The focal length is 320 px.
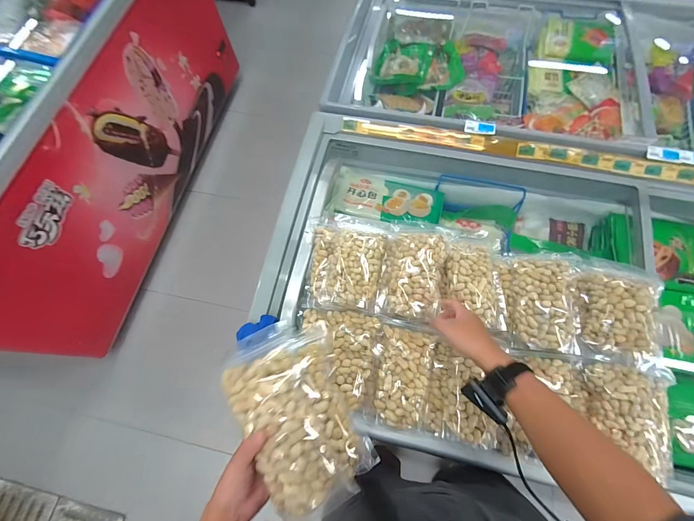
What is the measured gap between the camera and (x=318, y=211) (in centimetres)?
80.0

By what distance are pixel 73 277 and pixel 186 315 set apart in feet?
1.920

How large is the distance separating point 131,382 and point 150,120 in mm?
1225

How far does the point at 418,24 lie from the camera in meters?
1.284

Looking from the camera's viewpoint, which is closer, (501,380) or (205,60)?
(501,380)

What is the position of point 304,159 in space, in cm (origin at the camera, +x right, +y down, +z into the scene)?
(-11.7, -28.0, 88.6)

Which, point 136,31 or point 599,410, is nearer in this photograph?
point 599,410

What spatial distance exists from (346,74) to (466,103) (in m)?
0.464

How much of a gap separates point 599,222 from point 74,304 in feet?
6.091

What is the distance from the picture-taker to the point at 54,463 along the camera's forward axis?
1.394 m

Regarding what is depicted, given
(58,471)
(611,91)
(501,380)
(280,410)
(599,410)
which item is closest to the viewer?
(280,410)

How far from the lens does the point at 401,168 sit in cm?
95.8

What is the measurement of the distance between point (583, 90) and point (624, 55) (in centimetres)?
13.2

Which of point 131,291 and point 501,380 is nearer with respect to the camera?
point 501,380

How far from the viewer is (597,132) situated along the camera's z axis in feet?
3.386

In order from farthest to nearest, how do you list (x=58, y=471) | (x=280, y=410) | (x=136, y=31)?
(x=58, y=471) → (x=136, y=31) → (x=280, y=410)

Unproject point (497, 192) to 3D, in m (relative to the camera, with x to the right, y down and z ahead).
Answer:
(0.452, -0.204, 0.958)

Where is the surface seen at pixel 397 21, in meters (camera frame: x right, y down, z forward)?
(0.200, -0.943, 1.263)

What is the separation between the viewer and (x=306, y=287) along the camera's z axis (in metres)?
0.741

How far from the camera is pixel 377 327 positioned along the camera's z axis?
2.246ft

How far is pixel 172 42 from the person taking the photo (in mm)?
1414

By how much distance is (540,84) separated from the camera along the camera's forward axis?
1164 mm

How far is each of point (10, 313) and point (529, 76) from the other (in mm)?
1988
